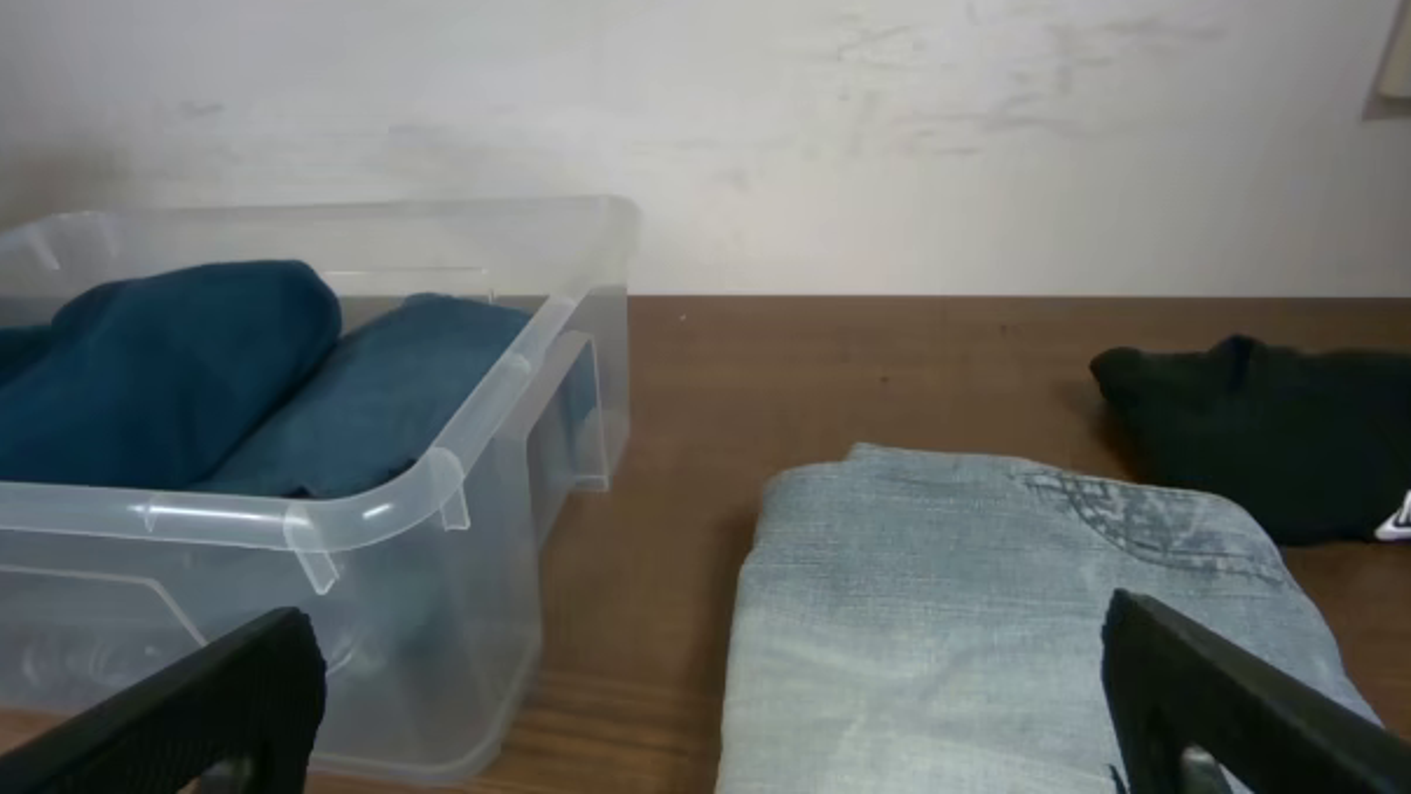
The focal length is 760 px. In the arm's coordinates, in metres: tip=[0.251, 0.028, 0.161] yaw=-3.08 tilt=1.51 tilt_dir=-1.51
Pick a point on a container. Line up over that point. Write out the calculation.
Container: pixel (97, 579)
Going straight down, the gripper lands: below the image
Offset right in the image ≈ -0.181 m
Offset up in the image ≈ 0.101 m
Image right, in the arm's axes = (cos(yaw), sin(yaw)) = (cos(-3.08), sin(-3.08)) = (-0.998, -0.062)
Image up, in the arm's axes = (-sin(yaw), cos(yaw)) = (0.062, -0.998)
Move = offset right · image right + offset up · image up = -0.181 · (-0.998, -0.062) + 0.101 · (0.062, -0.998) = (0.187, -0.090) m
New position = tip + move = (0.251, 0.028) + (0.187, -0.090) = (0.438, -0.062) m
Distance to move = √(0.187² + (-0.090)²) = 0.208 m
Lined up before the move (within 0.02 m)? 0.208 ≥ 0.02, so no
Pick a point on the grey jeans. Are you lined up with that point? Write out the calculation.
Grey jeans: pixel (939, 563)
Going straight down, the gripper lands: below the image
Offset right in the image ≈ 0.085 m
Offset up in the image ≈ 0.141 m
Image right, in the arm's axes = (cos(yaw), sin(yaw)) = (cos(-3.08), sin(-3.08)) = (-0.998, -0.062)
Image up, in the arm's axes = (-sin(yaw), cos(yaw)) = (0.062, -0.998)
Move = offset right · image right + offset up · image up = 0.085 · (-0.998, -0.062) + 0.141 · (0.062, -0.998) = (-0.076, -0.146) m
New position = tip + move = (0.251, 0.028) + (-0.076, -0.146) = (0.175, -0.118) m
Distance to move = √((-0.076)² + (-0.146)²) = 0.165 m
Lined up (within 0.02 m)? 0.165 ≥ 0.02, so no
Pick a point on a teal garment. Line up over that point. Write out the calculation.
Teal garment: pixel (113, 397)
Going straight down, the gripper lands: below the image
Offset right in the image ≈ -0.266 m
Offset up in the image ≈ 0.229 m
Image right, in the arm's axes = (cos(yaw), sin(yaw)) = (cos(-3.08), sin(-3.08)) = (-0.998, -0.062)
Image up, in the arm's axes = (-sin(yaw), cos(yaw)) = (0.062, -0.998)
Move = offset right · image right + offset up · image up = -0.266 · (-0.998, -0.062) + 0.229 · (0.062, -0.998) = (0.280, -0.212) m
New position = tip + move = (0.251, 0.028) + (0.280, -0.212) = (0.531, -0.184) m
Distance to move = √(0.280² + (-0.212)²) = 0.351 m
Lined up before the move (within 0.02 m)? 0.351 ≥ 0.02, so no
